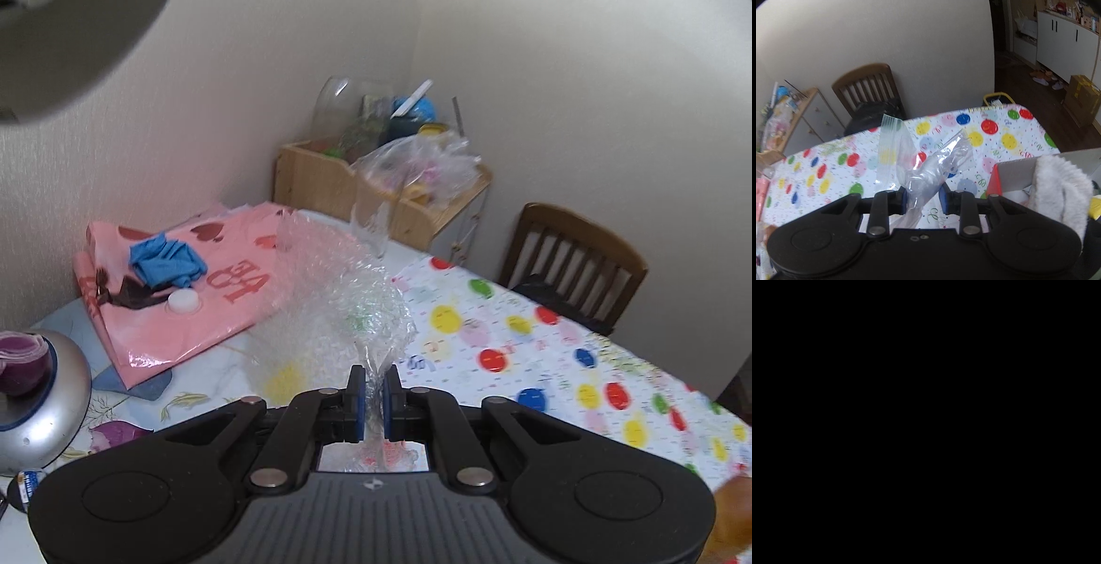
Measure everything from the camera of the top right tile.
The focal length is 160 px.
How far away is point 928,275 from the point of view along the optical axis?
0.118 ft

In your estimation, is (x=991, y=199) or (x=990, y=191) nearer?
(x=991, y=199)

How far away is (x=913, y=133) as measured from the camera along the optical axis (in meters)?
0.418

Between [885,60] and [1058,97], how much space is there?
6.212ft

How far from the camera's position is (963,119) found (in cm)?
41.1

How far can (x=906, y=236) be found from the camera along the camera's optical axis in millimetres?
55

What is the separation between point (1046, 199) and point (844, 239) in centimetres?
20.5

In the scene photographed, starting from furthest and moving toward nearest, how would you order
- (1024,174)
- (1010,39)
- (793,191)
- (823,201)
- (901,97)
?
1. (1010,39)
2. (901,97)
3. (793,191)
4. (823,201)
5. (1024,174)

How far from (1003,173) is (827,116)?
3.806 feet

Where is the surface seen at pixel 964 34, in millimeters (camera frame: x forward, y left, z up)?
(811, -248, 711)

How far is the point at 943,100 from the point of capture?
1.183 m

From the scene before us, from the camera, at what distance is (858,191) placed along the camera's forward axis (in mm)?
344

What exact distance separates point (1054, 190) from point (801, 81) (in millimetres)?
1353

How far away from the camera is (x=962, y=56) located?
0.933 m

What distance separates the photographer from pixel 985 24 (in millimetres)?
750

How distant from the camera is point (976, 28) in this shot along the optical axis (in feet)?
2.542

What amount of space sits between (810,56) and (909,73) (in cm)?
71.0

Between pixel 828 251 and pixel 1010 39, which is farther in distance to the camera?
pixel 1010 39

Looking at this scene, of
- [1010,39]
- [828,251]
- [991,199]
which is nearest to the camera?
[828,251]

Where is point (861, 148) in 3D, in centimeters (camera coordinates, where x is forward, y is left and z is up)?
(43.0, 18.2, -0.4)

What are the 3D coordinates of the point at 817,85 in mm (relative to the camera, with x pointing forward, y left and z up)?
(886, 763, 441)

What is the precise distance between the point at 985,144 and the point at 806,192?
524 millimetres

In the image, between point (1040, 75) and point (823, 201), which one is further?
point (1040, 75)
